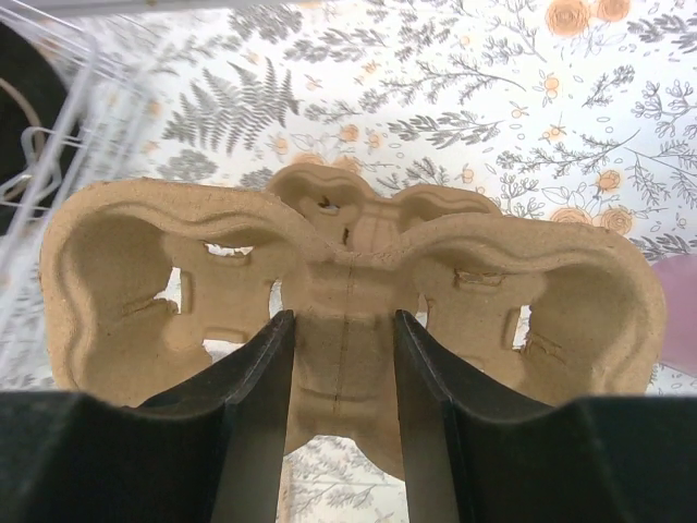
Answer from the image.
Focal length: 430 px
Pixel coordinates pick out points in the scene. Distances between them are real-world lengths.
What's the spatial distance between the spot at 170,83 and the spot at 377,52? 230 mm
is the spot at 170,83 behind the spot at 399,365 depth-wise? yep
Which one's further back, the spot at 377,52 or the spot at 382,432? the spot at 377,52
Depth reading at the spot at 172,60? 469 mm
